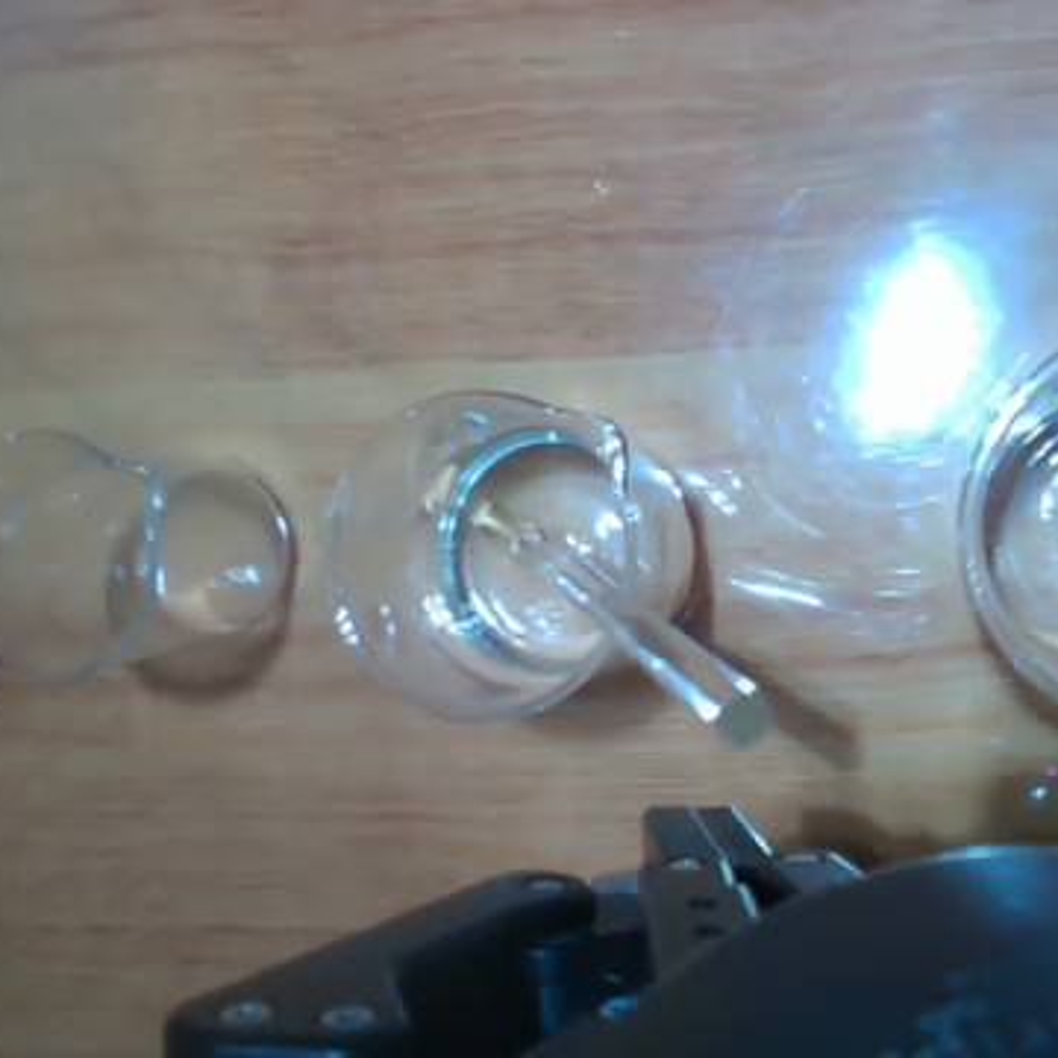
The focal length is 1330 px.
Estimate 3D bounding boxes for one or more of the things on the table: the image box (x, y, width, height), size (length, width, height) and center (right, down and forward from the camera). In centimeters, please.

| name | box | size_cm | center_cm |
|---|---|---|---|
| clear glass beaker | [329, 394, 368, 326] | [11.3, 9.4, 3.5] | [-0.9, 0.9, 40.7] |

